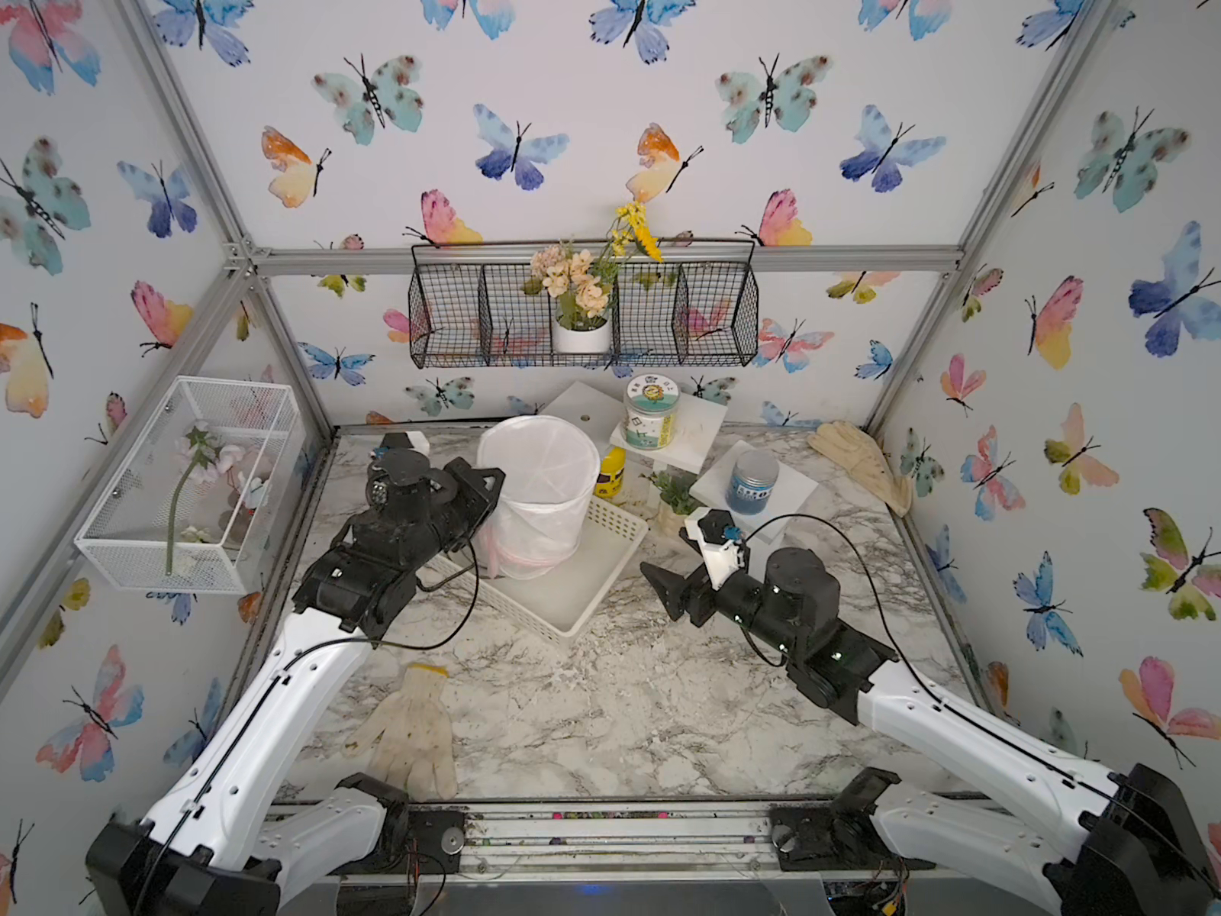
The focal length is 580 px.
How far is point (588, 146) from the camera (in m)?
0.854
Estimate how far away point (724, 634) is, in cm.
88.1
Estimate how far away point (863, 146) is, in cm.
85.2
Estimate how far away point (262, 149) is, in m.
0.841
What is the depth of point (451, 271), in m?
0.950
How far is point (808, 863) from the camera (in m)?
0.733
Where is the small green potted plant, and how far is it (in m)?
(674, 488), 1.007 m
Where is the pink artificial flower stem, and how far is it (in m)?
(204, 456), 0.762 m
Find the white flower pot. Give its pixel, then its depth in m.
(597, 340), 0.929 m
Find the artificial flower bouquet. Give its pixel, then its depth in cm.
(581, 285), 82.4 cm
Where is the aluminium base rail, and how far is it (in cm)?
(652, 842), 76.4 cm
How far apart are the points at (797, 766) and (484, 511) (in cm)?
58.6
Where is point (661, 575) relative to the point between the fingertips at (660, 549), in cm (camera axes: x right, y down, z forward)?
-0.9, 2.5, -6.6
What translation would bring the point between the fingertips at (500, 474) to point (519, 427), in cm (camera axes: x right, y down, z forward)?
1.8, -6.4, 5.4
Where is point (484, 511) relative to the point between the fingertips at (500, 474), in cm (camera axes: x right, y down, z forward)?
-0.7, 4.3, -9.4
